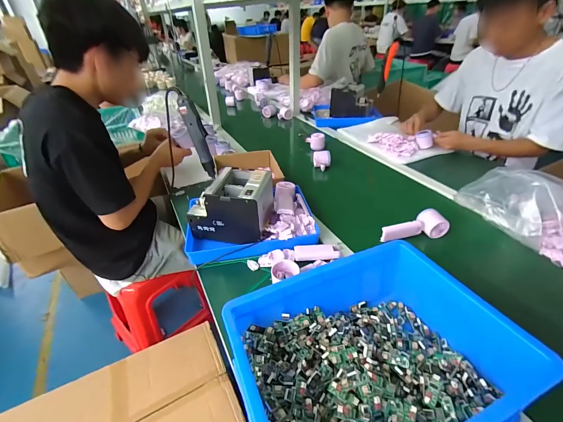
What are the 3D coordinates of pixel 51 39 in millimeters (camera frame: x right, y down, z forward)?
(-531, -397, 656)

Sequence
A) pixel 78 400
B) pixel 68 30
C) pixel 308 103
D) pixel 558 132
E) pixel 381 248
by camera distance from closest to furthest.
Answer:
pixel 381 248 → pixel 68 30 → pixel 78 400 → pixel 558 132 → pixel 308 103

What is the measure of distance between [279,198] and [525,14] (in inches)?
35.78

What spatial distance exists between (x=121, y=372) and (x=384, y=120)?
134.1 centimetres

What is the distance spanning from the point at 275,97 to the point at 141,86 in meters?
0.90

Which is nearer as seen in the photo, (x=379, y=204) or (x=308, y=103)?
(x=379, y=204)

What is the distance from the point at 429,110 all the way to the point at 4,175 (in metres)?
1.89

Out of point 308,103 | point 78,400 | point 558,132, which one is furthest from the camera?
point 308,103

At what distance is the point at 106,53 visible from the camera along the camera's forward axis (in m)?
0.71

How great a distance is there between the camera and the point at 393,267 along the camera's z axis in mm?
523

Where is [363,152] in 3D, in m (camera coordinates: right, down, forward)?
(0.313, -0.223, 1.103)

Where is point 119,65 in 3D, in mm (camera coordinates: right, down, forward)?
(-434, -388, 762)

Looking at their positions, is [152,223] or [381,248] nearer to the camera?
[381,248]

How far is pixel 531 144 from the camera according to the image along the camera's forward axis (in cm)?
101.3

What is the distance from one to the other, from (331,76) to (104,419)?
186.6 centimetres

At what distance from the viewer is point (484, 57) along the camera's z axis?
1.07 metres

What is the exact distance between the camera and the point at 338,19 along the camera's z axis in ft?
5.96

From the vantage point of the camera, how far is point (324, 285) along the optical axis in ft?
1.58

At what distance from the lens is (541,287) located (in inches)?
24.55

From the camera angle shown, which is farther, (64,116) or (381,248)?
(64,116)

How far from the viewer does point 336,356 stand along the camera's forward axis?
1.359 ft

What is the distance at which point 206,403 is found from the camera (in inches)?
30.47

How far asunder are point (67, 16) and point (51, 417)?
972 millimetres
